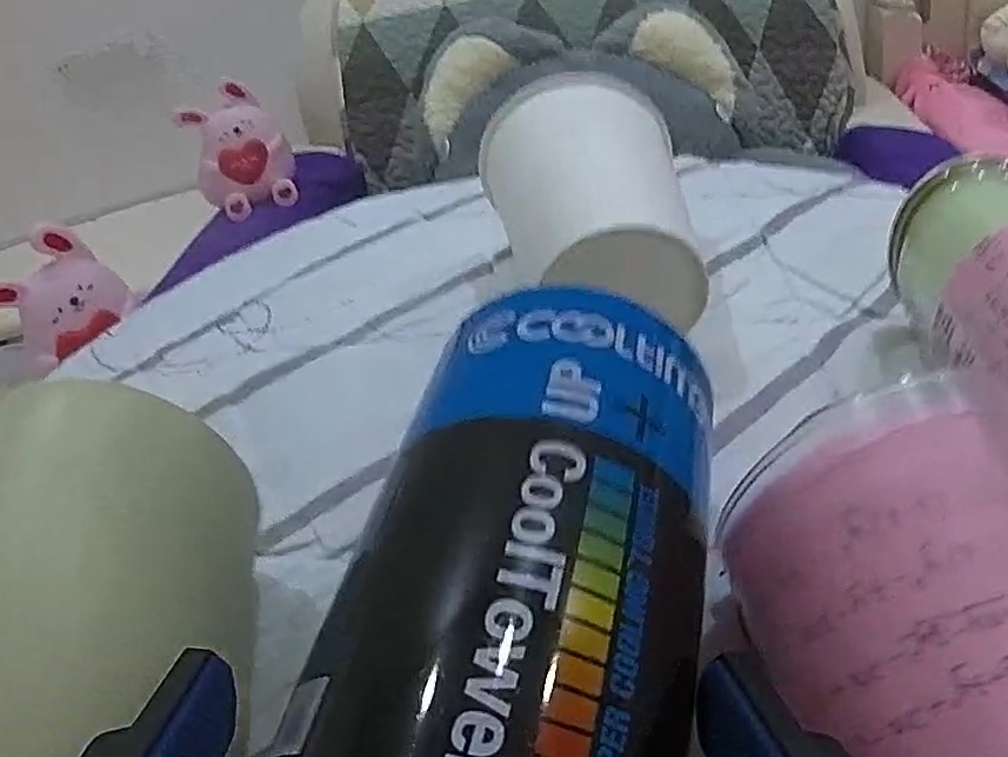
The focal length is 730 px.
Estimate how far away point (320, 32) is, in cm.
82.8
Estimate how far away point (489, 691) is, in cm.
8.6
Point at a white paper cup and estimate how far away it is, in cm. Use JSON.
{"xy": [594, 198], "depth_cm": 19.6}
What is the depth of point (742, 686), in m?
0.097
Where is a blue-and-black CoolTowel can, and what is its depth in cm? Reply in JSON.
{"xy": [523, 610], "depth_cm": 9.4}
